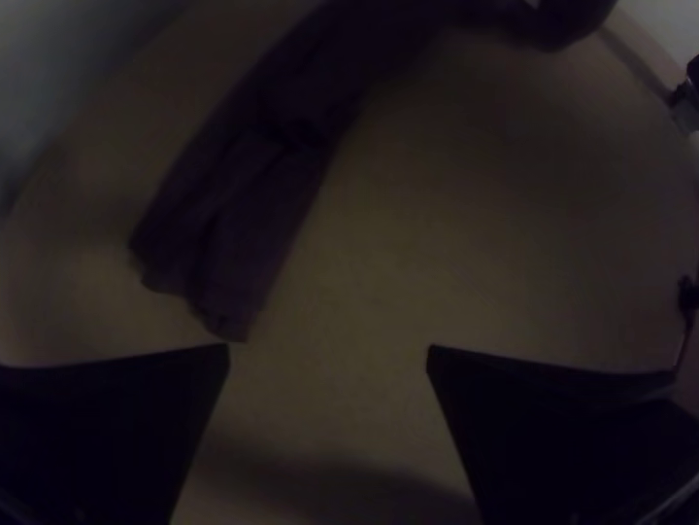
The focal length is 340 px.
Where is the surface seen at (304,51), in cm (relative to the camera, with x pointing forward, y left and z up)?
(29.1, 4.2, 21.6)

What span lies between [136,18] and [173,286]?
1.483 ft

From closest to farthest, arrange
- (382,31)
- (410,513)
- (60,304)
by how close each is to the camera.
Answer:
(410,513)
(60,304)
(382,31)

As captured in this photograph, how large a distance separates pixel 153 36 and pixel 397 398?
0.508 metres

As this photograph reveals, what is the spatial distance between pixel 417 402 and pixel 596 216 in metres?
0.252

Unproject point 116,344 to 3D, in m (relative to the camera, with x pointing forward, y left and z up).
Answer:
(0.236, 0.204, -0.072)

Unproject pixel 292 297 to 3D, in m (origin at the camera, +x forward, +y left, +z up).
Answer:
(0.248, 0.043, -0.027)

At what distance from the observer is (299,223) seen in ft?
0.842

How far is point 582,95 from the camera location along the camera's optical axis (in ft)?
0.992

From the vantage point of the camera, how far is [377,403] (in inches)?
9.17

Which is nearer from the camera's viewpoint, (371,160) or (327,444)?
(327,444)

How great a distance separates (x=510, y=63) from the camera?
1.005 ft

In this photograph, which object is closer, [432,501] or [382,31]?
[432,501]

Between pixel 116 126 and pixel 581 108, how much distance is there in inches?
21.02

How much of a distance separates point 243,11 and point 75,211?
1.027 feet

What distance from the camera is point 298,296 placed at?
24.9cm

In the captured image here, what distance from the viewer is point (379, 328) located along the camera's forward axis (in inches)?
9.63

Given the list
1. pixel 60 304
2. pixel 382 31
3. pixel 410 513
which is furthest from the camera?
pixel 382 31

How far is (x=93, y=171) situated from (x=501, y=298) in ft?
1.361

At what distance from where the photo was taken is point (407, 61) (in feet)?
0.981

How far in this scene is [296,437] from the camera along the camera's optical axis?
0.226m

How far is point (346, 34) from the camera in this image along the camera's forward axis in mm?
297

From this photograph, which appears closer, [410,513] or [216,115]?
[410,513]
